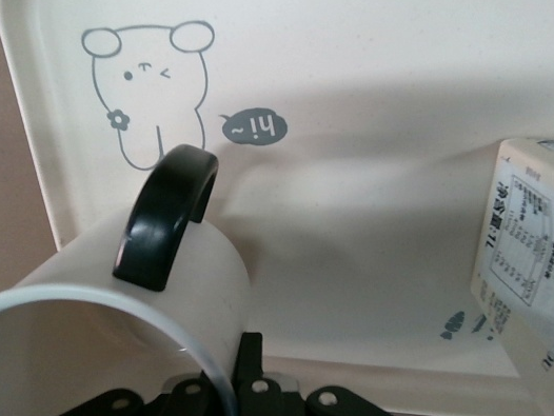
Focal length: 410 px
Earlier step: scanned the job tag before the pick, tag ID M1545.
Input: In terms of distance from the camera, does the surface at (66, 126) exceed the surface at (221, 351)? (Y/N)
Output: Y
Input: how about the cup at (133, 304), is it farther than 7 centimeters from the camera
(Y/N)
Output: Y
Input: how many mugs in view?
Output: Just one
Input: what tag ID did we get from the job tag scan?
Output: The job tag ID was M1545.
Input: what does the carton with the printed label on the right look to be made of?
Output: It looks like paperboard.
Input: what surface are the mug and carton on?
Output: A white tray with cartoon prints
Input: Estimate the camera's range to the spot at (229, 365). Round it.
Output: 13 centimeters
